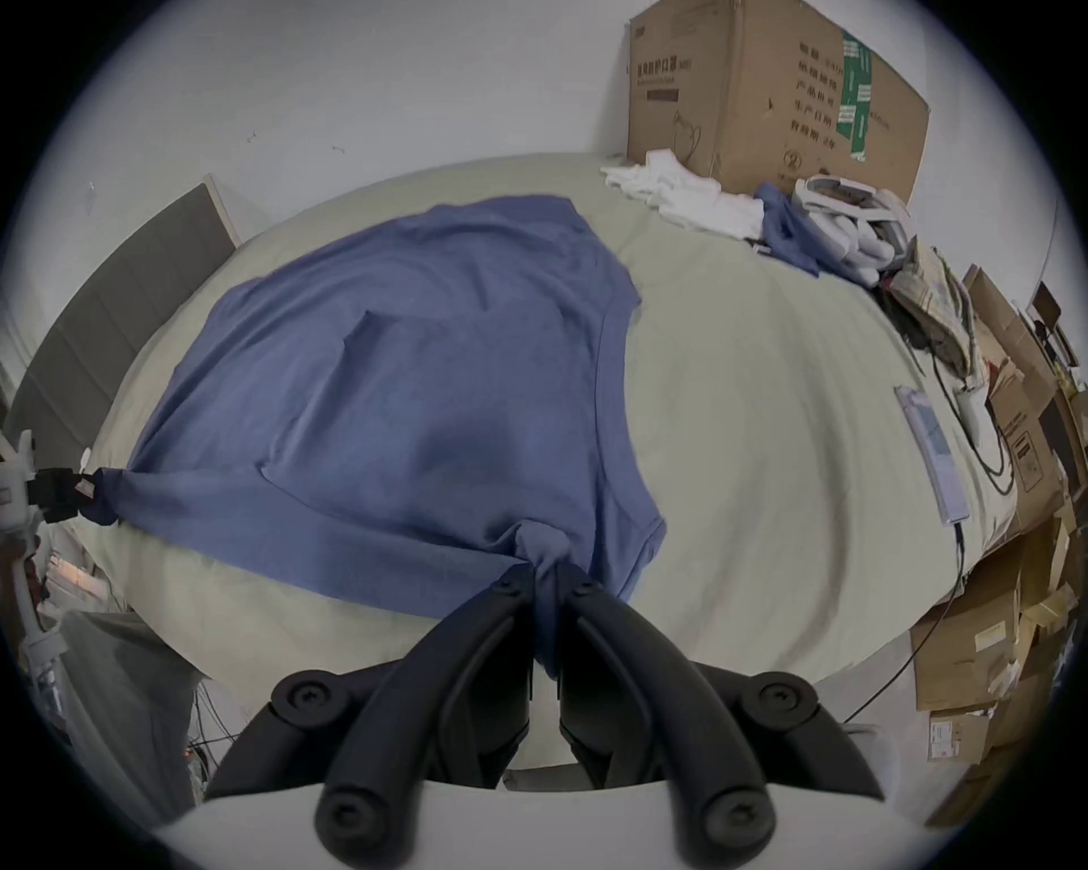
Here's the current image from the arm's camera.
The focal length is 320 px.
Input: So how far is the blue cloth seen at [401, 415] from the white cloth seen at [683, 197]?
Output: around 46 centimetres
